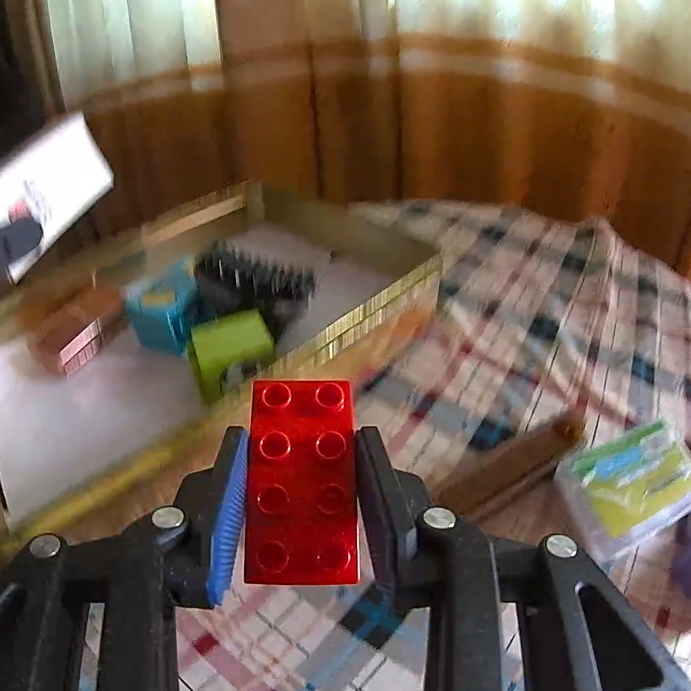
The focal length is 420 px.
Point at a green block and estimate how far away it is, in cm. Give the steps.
Pixel: (232, 343)
Edges: (192, 368), (271, 338)
Span in pixels = sqrt((271 - 192)^2 + (368 - 338)^2) = 85 px
Actual span ≈ 4.2 cm
Depth = focal length * actual span / span in pixels = 420 * 4.2 / 85 = 20.8 cm
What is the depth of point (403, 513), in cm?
7.6
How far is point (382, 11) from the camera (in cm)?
50.4
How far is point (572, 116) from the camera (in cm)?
44.5
